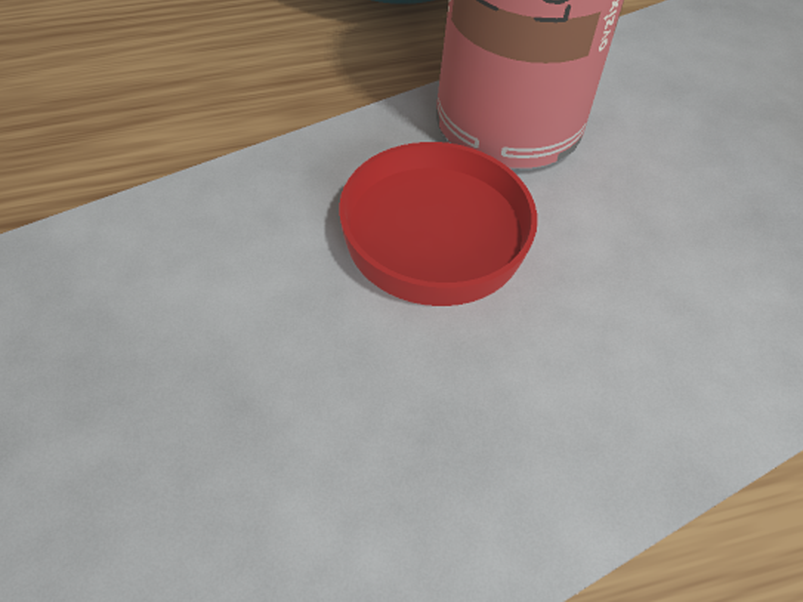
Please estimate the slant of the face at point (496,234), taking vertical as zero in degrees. ~90°
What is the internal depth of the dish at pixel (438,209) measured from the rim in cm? ~1.1 cm
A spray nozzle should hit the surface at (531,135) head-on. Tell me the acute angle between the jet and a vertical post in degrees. ~90°
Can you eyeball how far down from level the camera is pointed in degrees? ~53°
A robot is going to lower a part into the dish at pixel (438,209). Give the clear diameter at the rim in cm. ~7.2 cm
